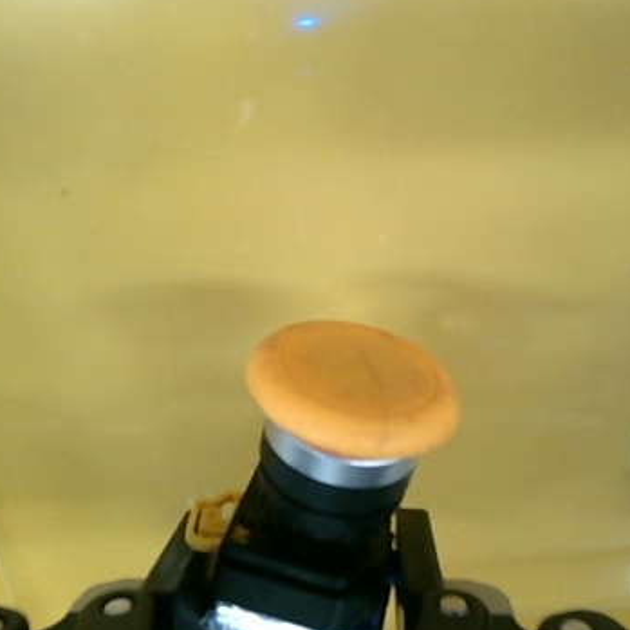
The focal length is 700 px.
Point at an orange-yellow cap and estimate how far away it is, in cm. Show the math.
Location: (360, 392)
Endpoints: (250, 365), (457, 417)
Span in the image = √((457 − 250)² + (417 − 365)²) = 213 px
Actual span ≈ 3.7 cm
Distance from the camera = focal length × actual span / span in the image = 700 × 3.7 / 213 = 12.2 cm
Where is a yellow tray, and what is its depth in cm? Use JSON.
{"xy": [116, 121], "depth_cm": 16.2}
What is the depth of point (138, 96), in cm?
16.0
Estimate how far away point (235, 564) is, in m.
0.126
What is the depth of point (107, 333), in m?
0.184
